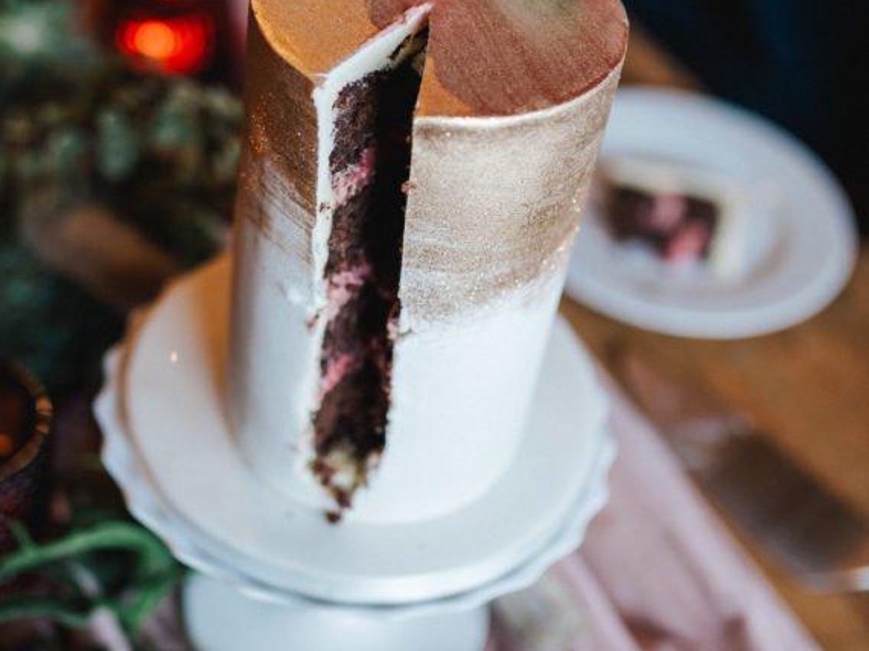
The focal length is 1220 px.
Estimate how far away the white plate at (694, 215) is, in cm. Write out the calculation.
Endpoints: (571, 255), (858, 253)
Actual size ≈ 20.1 cm
Size in the image = √((858 - 571)² + (255 - 253)²) = 287 px
Distance from the camera = focal length · actual size / size in the image = 1220 · 20.1 / 287 = 85.4 cm
